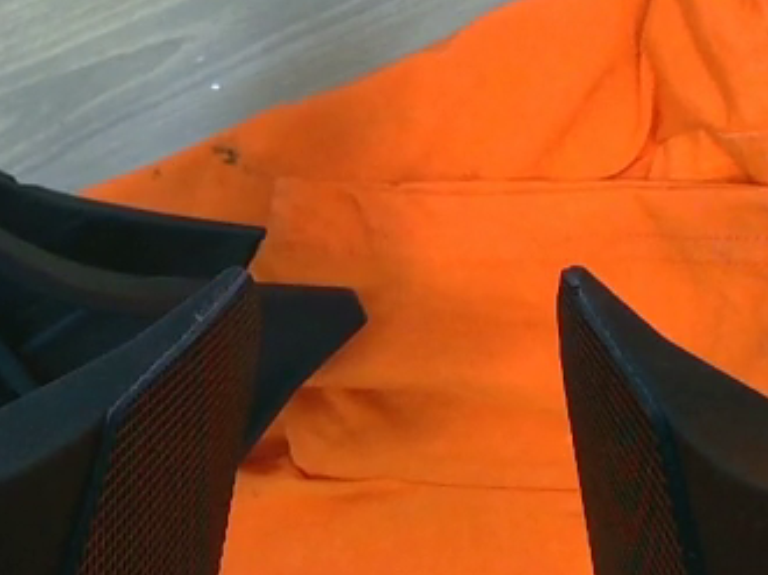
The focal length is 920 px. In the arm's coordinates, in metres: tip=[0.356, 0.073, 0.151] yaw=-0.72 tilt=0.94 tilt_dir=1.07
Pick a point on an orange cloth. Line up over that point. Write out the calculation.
Orange cloth: pixel (678, 119)
Where the gripper would land: (537, 253)
Gap right in the image ≈ 0.040 m
Gap up in the image ≈ 0.035 m
Image right, in the arm's axes = (cos(yaw), sin(yaw)) = (cos(-0.72), sin(-0.72)) = (0.752, -0.659)
Image up, in the arm's axes = (-sin(yaw), cos(yaw)) = (0.659, 0.752)
Move = gap right * image right + gap up * image up = 0.040 * (0.752, -0.659) + 0.035 * (0.659, 0.752) = (0.053, 0.000) m
Goal = tip + move = (0.356, 0.073) + (0.053, 0.000) = (0.409, 0.073) m
Distance to move = sqrt(0.053^2 + 0.000^2) = 0.053 m
Lined up before moving (within 0.02 m)? 0.053 >= 0.02, so no
